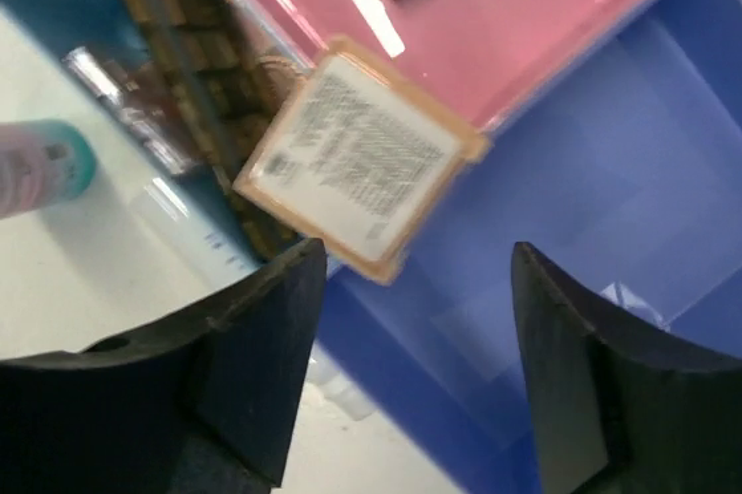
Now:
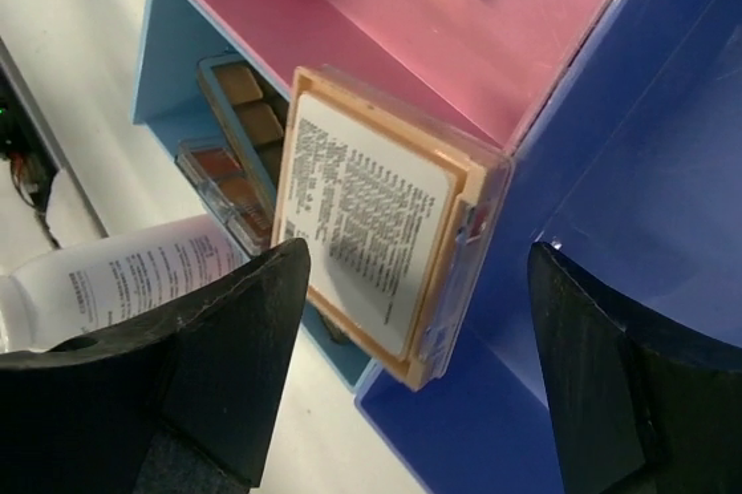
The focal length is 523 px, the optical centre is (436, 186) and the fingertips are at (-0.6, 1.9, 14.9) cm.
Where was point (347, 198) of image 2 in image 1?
[359, 142]
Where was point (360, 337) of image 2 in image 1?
[333, 246]
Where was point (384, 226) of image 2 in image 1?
[391, 167]
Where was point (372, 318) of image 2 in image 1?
[356, 233]
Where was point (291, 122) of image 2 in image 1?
[307, 73]
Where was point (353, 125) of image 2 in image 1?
[384, 91]
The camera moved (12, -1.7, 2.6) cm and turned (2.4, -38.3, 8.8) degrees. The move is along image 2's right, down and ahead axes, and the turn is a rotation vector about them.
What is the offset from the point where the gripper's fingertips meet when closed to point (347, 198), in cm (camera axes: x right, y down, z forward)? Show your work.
Match in image 1: (359, 142)
Lens distortion: small
Without the rotation = (359, 142) rotated by (-2.4, 38.3, -8.8) degrees = (730, 144)
Parallax in x = 730 - 347 = 383 px
Pixels from centre = 730 - 436 = 294 px
Depth = (focal length * move right - pixels from centre * move ahead) / parallax = (523 * 12 - 294 * 2.6) / 383 = (6276 - 764.4) / 383 = 5511.6 / 383 = 14.4 cm
Right of the camera = (x - centre x) * depth / focal length = (347 - 436) * 14.4 / 523 = -2.5 cm
Down from the camera = (y - centre y) * depth / focal length = (198 - 186) * 14.4 / 523 = 0.3 cm
Offset = (right, down, depth) - fingertips = (-2.5, 0.3, 14.4) - (-0.6, 1.9, 14.9) = (-1.9, -1.6, -0.5) cm
Between the fingers? maybe
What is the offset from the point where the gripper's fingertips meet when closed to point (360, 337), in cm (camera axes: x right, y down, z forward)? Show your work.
Match in image 1: (333, 246)
Lens distortion: small
Without the rotation = (333, 246) rotated by (-2.4, 38.3, -8.8) degrees = (718, 264)
Parallax in x = 718 - 360 = 358 px
Pixels from centre = 718 - 436 = 282 px
Depth = (focal length * move right - pixels from centre * move ahead) / parallax = (523 * 12 - 282 * 2.6) / 358 = (6276 - 733.2) / 358 = 5542.8 / 358 = 15.5 cm
Right of the camera = (x - centre x) * depth / focal length = (360 - 436) * 15.5 / 523 = -2.3 cm
Down from the camera = (y - centre y) * depth / focal length = (337 - 186) * 15.5 / 523 = 4.5 cm
Offset = (right, down, depth) - fingertips = (-2.3, 4.5, 15.5) - (-0.6, 1.9, 14.9) = (-1.7, 2.6, 0.6) cm
Between the fingers? no
